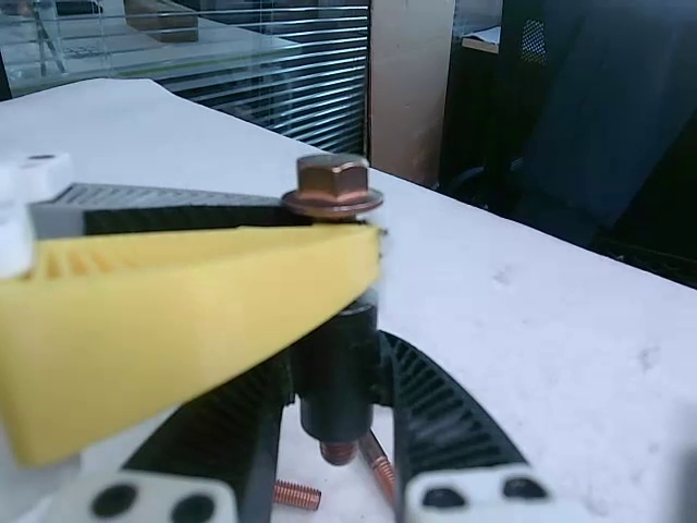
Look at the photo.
pixel (532, 294) distance from lens - 0.356 m
depth reading for pixel (567, 362) - 0.302 m
distance camera to pixel (228, 274) - 0.076 m
pixel (117, 369) camera distance - 0.066 m
